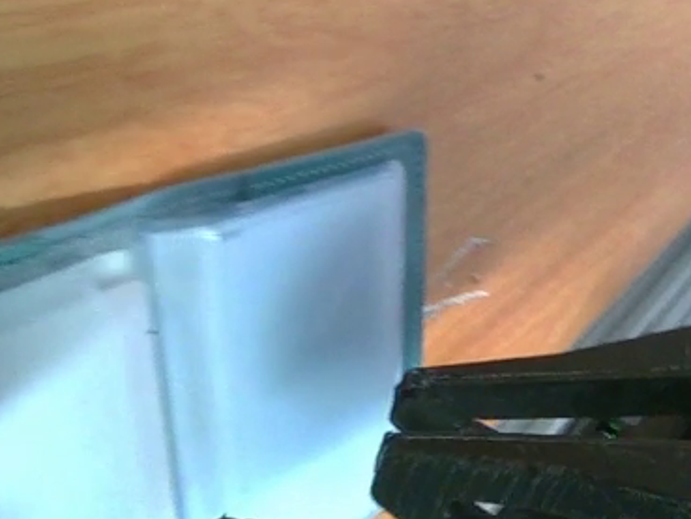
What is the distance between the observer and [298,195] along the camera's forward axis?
0.502ft

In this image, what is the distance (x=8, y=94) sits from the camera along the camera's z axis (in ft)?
0.376

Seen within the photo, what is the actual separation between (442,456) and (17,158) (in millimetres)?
84

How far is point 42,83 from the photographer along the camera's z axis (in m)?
0.118

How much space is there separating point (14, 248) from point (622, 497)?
103mm

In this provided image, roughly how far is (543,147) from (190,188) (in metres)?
0.151

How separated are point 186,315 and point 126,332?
12 millimetres

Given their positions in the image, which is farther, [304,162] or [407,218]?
[407,218]

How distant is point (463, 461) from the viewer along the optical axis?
0.127 meters

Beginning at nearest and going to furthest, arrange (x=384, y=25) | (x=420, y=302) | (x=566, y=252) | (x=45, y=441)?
(x=45, y=441), (x=384, y=25), (x=420, y=302), (x=566, y=252)

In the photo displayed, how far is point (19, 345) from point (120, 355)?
0.059 feet

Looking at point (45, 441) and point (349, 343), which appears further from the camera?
point (349, 343)

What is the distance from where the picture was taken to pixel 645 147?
334mm

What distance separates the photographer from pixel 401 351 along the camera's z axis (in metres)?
0.196

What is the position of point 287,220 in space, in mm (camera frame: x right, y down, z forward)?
(-11, -8, 150)

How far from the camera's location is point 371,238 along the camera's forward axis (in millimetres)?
173

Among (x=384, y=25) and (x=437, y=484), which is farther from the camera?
(x=384, y=25)

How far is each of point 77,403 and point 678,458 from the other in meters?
0.100

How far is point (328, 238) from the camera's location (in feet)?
0.530

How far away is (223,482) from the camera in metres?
0.154

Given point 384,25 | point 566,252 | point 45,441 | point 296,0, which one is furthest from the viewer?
point 566,252

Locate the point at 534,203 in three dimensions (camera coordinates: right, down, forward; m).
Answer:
(0.068, -0.020, 0.258)

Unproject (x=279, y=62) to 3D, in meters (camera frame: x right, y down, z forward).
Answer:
(-0.013, -0.039, 0.152)
